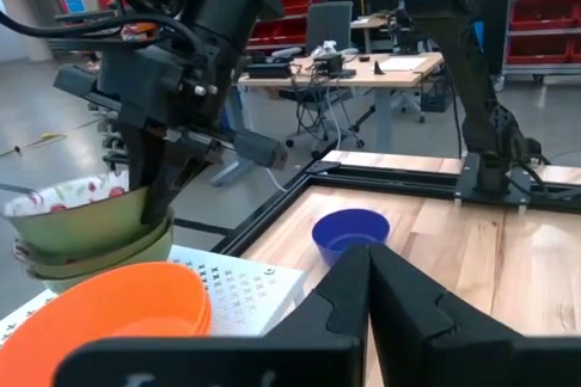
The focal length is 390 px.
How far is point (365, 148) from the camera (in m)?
3.330
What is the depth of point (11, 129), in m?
4.703
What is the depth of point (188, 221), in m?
2.592
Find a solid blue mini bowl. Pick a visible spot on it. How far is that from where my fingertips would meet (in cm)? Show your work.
Where the fingertips would meet: pixel (370, 263), depth ~ 11.0 cm
Solid blue mini bowl: pixel (348, 227), depth ~ 65.3 cm
Forward = object depth - fingertip depth = 65.3 - 11.0 = 54.3 cm
Right of the fingertips ~ 1.4 cm
Down from the fingertips ~ 3.4 cm
Total distance = sqrt(forward**2 + right**2 + down**2) = sqrt(54.3**2 + 1.4**2 + 3.4**2) = 54.4 cm
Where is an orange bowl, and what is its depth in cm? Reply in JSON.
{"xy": [144, 300], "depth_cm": 28.4}
